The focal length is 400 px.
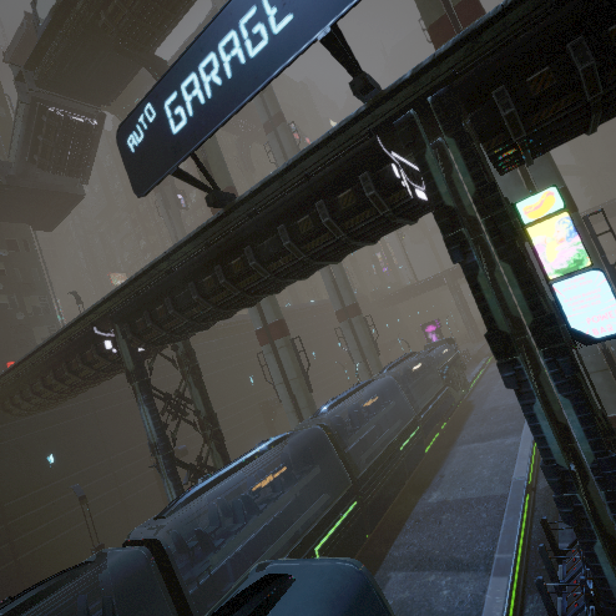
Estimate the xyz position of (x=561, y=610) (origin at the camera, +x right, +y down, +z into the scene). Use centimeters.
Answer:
(582, 693, 911)

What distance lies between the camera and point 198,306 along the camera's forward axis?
1344 cm

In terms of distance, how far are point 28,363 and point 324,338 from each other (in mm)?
35940

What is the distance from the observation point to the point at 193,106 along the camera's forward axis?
898 centimetres

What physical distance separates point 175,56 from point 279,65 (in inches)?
1707

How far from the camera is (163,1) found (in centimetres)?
2142

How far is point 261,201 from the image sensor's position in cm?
1116

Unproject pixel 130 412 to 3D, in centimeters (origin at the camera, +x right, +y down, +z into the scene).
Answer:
(-1266, 742, 2860)

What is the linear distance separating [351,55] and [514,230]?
4.89 metres

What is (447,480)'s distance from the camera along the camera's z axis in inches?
823

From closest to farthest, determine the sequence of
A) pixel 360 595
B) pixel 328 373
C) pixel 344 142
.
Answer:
pixel 360 595 < pixel 344 142 < pixel 328 373

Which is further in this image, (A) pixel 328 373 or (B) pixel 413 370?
(A) pixel 328 373

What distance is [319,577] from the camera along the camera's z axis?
580 cm

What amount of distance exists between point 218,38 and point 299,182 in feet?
11.5

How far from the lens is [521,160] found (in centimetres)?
941

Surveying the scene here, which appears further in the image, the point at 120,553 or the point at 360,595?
the point at 120,553

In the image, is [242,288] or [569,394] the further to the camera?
[242,288]

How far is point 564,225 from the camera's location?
25.9 ft

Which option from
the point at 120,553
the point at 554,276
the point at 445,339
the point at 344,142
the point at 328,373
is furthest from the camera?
the point at 328,373

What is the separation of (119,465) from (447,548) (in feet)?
69.7

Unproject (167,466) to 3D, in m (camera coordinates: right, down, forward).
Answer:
(-5.40, 6.12, 15.45)

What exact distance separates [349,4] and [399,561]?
17638 mm

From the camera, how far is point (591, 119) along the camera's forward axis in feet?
26.3
